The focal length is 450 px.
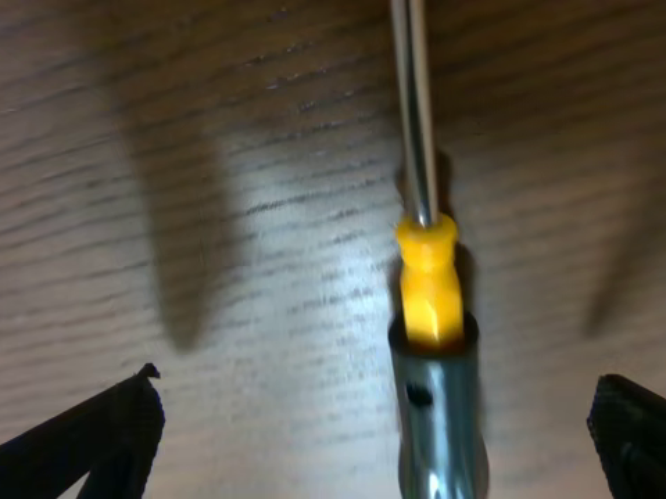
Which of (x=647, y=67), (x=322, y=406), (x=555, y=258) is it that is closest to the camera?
(x=647, y=67)

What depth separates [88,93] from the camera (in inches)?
3.10

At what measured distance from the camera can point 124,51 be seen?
7.4 cm

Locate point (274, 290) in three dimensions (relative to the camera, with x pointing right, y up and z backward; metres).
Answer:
(-0.012, -0.009, -0.099)

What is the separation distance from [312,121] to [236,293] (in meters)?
0.042

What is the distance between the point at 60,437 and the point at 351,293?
0.184 ft

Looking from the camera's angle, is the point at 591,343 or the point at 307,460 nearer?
the point at 591,343

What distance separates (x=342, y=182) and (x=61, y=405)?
100 millimetres

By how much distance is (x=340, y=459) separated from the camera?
133mm

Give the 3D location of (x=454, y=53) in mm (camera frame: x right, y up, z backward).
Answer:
(20, 32, -71)

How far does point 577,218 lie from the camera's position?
85mm

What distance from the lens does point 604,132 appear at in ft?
0.247

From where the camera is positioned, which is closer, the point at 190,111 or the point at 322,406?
the point at 190,111

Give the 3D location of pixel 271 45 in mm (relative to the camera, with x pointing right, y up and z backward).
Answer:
(-10, 32, -72)

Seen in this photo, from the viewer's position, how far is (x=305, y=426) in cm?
12.5

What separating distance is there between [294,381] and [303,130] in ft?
0.213

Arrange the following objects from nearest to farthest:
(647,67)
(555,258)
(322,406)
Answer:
(647,67)
(555,258)
(322,406)

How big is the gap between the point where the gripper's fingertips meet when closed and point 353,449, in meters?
0.043

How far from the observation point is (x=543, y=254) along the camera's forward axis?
90 millimetres

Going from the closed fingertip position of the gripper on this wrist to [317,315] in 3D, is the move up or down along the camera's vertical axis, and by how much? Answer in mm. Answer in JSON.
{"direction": "up", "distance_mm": 20}

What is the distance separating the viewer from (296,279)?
0.097 metres

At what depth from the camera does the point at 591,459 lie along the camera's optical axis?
0.422ft

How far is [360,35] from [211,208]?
42 millimetres

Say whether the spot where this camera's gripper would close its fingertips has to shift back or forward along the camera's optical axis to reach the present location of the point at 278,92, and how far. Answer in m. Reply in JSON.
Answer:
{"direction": "back", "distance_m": 0.018}

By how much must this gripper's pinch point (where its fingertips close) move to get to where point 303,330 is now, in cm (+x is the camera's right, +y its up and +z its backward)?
(-1.5, 1.6, -1.1)

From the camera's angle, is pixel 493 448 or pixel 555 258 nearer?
pixel 555 258

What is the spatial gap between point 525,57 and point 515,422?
0.314 feet
